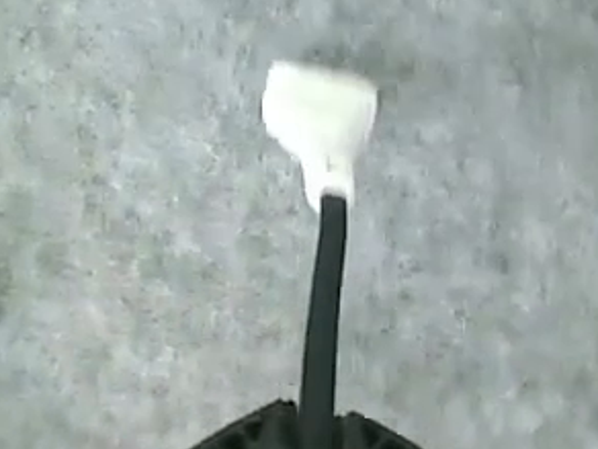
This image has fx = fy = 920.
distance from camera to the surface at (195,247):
9.2 inches
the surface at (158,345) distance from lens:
9.4 inches
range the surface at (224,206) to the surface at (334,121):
1.5 inches
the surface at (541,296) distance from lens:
9.1 inches
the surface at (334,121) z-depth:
8.3 inches
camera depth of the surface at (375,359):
9.3 inches
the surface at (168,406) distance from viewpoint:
9.6 inches
